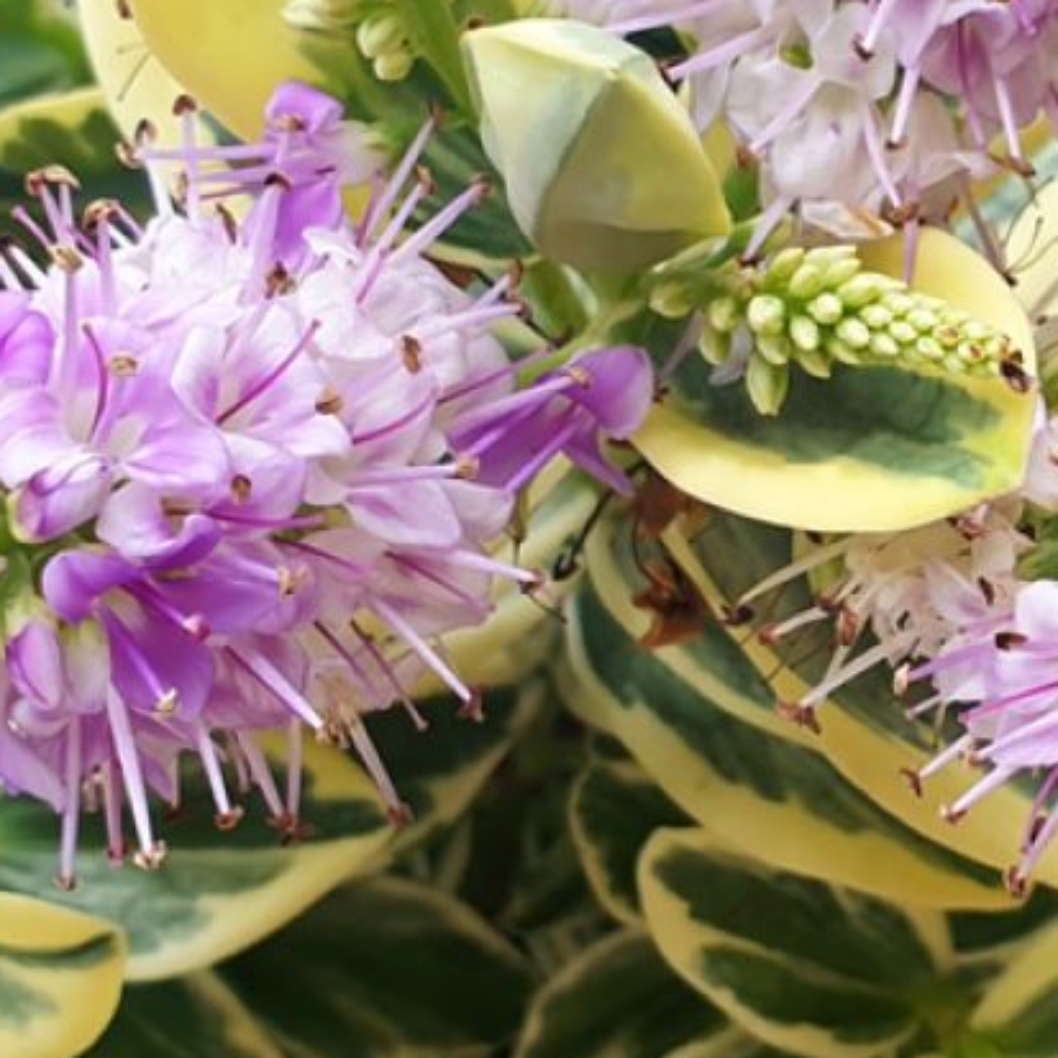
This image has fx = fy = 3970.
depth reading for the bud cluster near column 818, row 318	30.6 cm.
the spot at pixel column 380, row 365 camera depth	30.1 cm.
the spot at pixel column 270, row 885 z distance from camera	36.2 cm.
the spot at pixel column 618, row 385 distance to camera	31.8 cm.
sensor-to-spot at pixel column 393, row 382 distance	30.1 cm.
